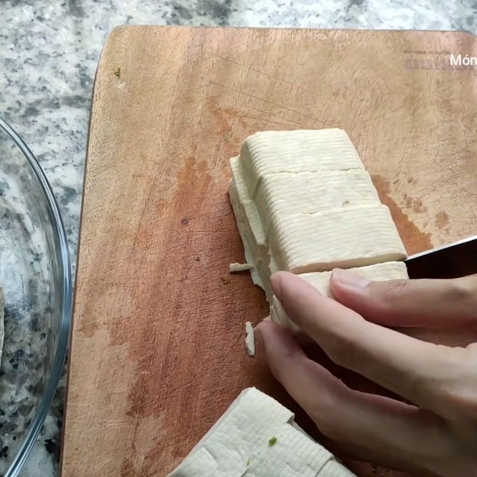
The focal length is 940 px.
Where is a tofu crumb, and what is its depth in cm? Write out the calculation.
Position in the image: (250, 339)
Edge pixels: (248, 321), (251, 355)
Apparent span = sqrt((251 - 248)^2 + (355 - 321)^2) = 34 px
True span ≈ 1.2 cm
Depth = focal length * true span / apparent span = 940 * 1.2 / 34 = 33.2 cm
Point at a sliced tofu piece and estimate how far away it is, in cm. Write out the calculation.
Position in the image: (335, 239)
Edge pixels: (269, 245), (397, 234)
Apparent span = sqrt((397 - 269)^2 + (245 - 234)^2) = 128 px
True span ≈ 4.6 cm
Depth = focal length * true span / apparent span = 940 * 4.6 / 128 = 33.8 cm
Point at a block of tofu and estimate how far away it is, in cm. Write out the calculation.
Position in the image: (307, 206)
Edge pixels: (234, 158), (400, 260)
Apparent span = sqrt((400 - 234)^2 + (260 - 158)^2) = 195 px
True span ≈ 7.2 cm
Depth = focal length * true span / apparent span = 940 * 7.2 / 195 = 34.7 cm
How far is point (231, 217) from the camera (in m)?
0.368
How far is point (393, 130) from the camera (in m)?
0.391
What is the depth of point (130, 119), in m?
0.379
